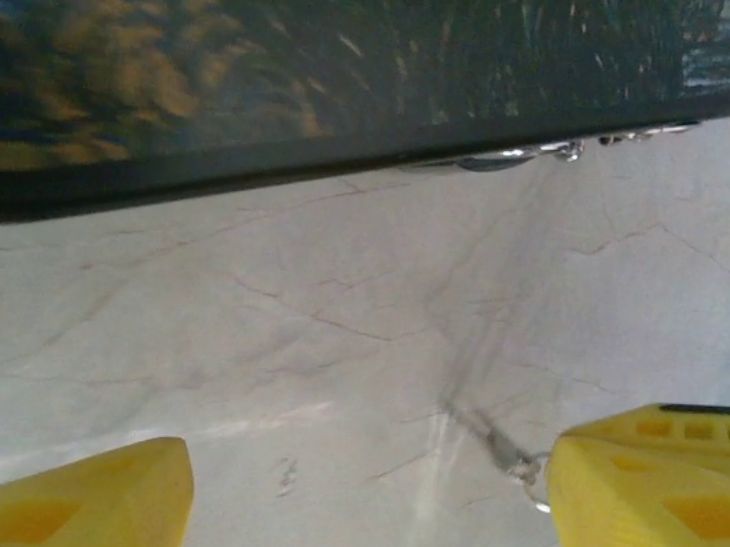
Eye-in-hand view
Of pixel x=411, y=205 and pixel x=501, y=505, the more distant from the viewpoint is pixel x=501, y=505.
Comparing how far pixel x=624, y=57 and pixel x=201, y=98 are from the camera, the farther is pixel x=624, y=57.
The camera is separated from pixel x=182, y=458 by 0.090 m.
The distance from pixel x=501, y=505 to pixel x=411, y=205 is 0.140 m.
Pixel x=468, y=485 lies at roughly 0.216 m from the camera.
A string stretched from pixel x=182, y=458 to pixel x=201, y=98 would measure 0.063 m.
